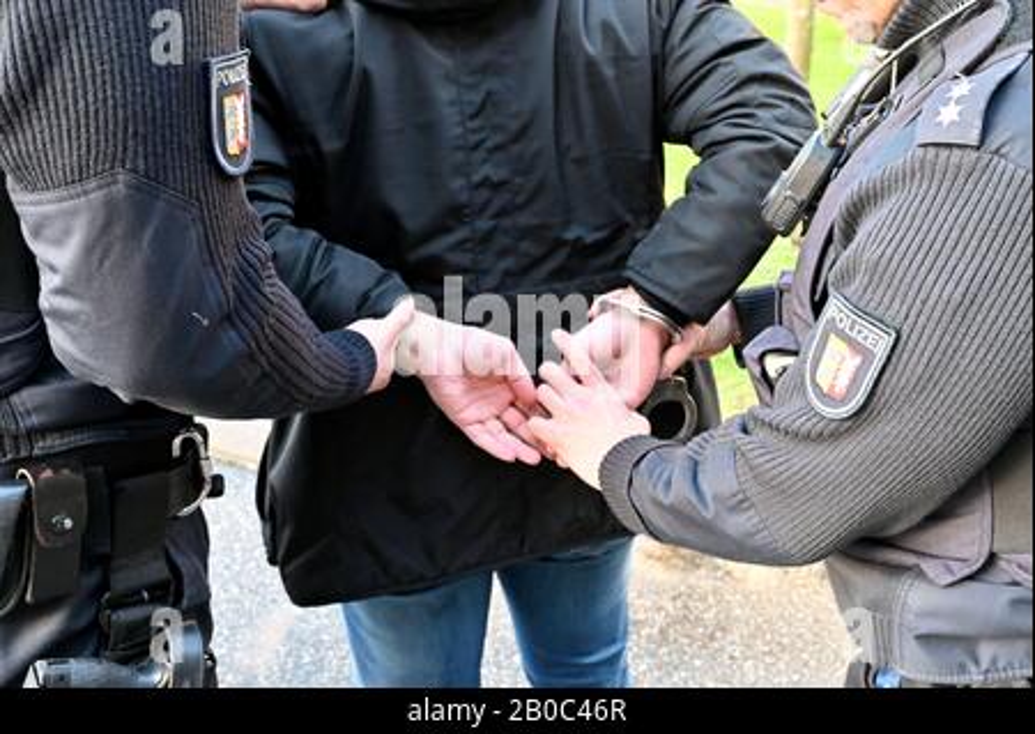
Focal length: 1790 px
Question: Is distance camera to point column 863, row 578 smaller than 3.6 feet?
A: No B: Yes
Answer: A

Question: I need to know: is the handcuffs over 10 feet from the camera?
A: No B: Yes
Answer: A

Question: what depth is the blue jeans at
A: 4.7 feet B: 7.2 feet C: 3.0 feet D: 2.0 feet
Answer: B

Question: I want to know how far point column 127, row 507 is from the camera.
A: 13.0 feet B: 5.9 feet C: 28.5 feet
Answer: B

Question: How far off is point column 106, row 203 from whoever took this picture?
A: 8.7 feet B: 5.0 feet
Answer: B

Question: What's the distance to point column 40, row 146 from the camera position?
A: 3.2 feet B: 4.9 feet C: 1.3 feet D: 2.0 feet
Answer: B

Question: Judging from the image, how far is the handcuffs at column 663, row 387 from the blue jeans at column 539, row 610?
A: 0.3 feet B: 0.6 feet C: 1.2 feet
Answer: C

